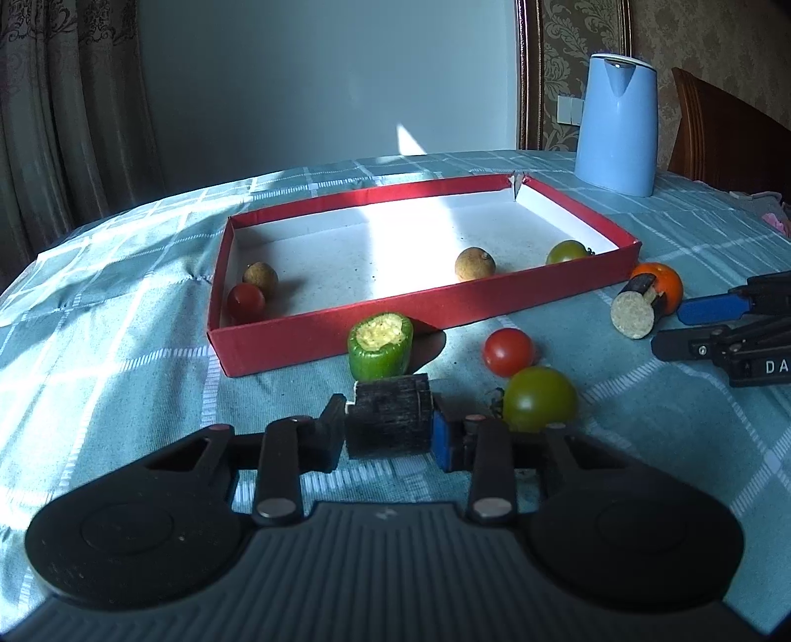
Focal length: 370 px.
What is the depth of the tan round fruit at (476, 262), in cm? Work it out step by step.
True size ≈ 2.8 cm
Edge pixels: (455, 267), (493, 259)
Size in the image = √((493 − 455)² + (267 − 259)²) = 39 px
Depth = focal length × true size / size in the image = 370 × 2.8 / 39 = 26.6 cm
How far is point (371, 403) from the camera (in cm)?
13.4
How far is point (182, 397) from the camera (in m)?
0.181
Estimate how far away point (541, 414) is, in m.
0.139
